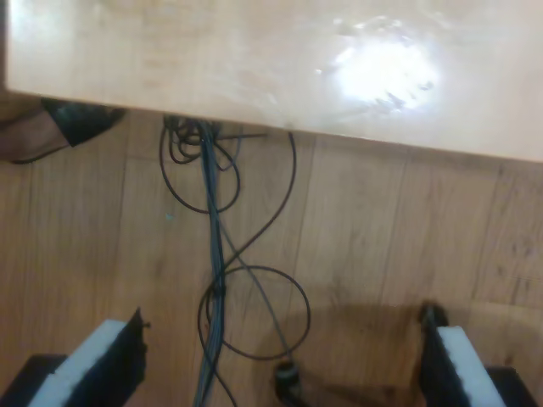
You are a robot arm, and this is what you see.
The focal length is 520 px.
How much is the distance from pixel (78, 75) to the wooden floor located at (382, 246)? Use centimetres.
About 27 cm
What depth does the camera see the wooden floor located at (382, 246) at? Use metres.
About 0.44 m
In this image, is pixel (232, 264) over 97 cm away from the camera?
Nope
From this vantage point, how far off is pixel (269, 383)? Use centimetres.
About 48 cm
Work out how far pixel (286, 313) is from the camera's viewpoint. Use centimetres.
About 46 cm
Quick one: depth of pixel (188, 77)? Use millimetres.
About 333 mm
